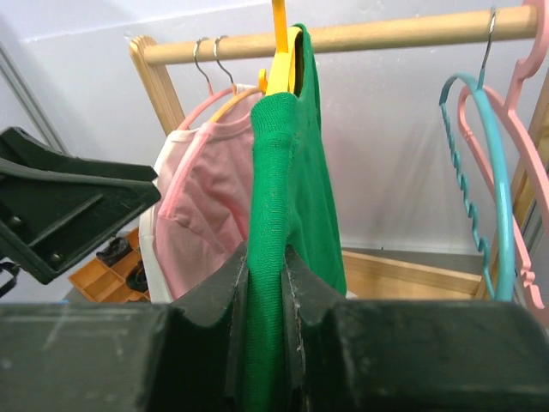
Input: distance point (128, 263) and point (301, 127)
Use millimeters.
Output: Approximately 904 mm.
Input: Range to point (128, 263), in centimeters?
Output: Approximately 93.3 cm.
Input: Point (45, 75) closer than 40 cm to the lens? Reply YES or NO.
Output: NO.
